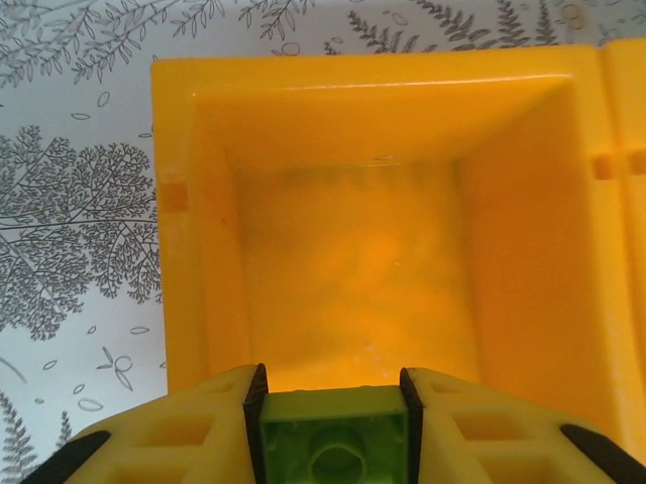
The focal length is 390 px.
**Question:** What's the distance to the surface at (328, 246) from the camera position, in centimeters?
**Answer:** I'd estimate 17.2 centimeters.

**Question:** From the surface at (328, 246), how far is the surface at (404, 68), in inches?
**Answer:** Looks like 3.4 inches.

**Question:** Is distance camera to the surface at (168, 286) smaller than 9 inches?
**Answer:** Yes.

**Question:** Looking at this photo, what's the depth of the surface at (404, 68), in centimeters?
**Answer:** It's roughly 10.0 centimeters from the lens.

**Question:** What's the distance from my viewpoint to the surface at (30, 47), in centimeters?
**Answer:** The camera is 17.2 centimeters from the surface at (30, 47).

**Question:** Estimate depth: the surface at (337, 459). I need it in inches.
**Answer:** 3.0 inches from the camera.

